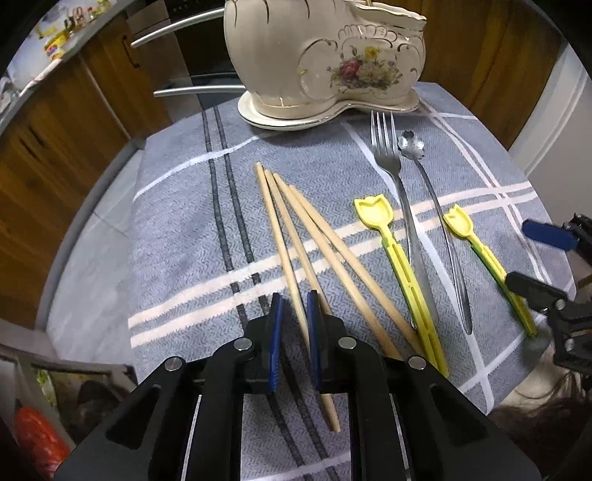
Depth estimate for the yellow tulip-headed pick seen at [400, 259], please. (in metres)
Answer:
0.127
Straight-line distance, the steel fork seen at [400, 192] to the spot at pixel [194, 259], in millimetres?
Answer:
155
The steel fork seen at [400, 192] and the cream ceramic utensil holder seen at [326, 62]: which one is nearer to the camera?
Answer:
cream ceramic utensil holder
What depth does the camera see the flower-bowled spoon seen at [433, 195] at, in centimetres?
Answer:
15.4
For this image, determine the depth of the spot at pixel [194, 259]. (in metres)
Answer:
0.141
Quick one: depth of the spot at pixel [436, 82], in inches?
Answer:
11.1
